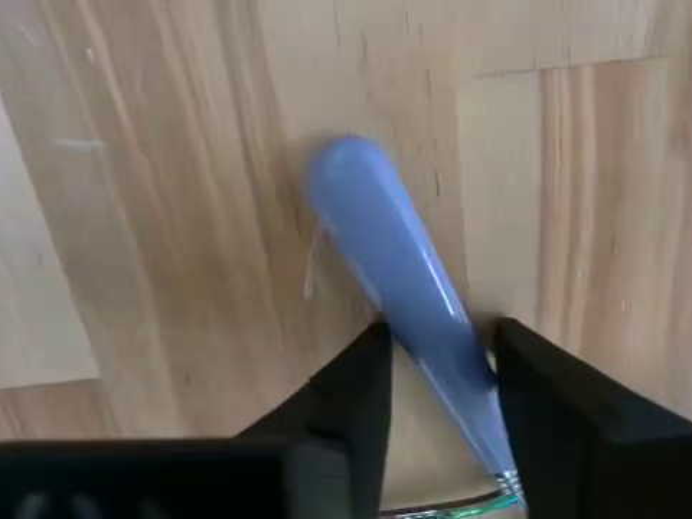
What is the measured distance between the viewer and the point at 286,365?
0.333ft

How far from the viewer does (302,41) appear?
0.080m

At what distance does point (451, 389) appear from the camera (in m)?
0.097

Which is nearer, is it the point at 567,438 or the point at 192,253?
the point at 567,438

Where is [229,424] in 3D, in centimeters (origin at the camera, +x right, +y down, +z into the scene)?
(-2.5, 3.7, 10.7)

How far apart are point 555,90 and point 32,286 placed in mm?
105

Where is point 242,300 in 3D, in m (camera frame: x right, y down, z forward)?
(-0.020, 0.008, 0.097)

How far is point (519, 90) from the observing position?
0.265ft

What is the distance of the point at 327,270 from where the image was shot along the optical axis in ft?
0.308

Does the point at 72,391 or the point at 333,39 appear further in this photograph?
the point at 72,391

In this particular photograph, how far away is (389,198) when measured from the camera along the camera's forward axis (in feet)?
0.280

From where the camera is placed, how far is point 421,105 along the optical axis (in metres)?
0.083

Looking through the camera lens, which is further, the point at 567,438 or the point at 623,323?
the point at 623,323

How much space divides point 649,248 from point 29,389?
132 millimetres

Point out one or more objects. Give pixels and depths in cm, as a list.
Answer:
- lavender-blue handle (389, 247): 8.8 cm

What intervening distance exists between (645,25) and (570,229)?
0.038 m

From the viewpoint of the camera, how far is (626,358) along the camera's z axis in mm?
98

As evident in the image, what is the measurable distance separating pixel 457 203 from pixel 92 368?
0.082 metres
